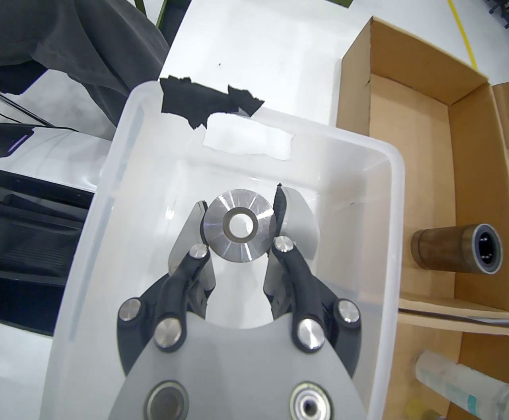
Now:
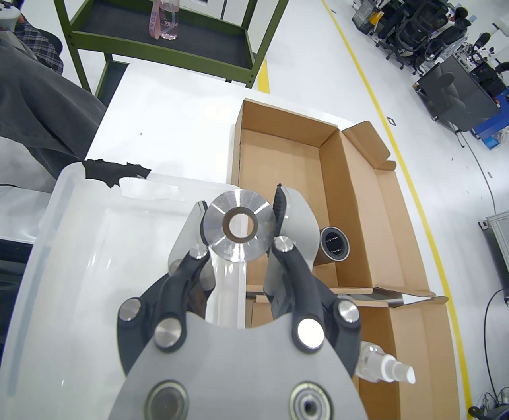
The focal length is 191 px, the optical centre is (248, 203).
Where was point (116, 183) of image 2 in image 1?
[203, 122]
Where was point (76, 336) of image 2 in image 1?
hidden
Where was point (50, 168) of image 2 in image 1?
[109, 113]
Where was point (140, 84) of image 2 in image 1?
[218, 0]
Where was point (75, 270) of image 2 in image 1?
[142, 236]
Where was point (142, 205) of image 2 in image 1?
[225, 160]
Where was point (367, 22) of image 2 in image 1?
out of view
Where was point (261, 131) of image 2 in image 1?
[376, 73]
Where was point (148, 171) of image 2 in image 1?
[260, 103]
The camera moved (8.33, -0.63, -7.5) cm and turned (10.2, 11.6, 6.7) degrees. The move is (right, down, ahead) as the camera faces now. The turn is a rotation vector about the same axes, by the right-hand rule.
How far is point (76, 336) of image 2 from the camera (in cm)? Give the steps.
Same point in image 1: hidden, so can't triangulate
Estimated depth ≈ 20.8 cm
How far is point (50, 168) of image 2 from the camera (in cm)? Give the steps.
Same point in image 1: (109, 113)
Lens distortion: too large to triangulate
Estimated depth ≈ 47.7 cm
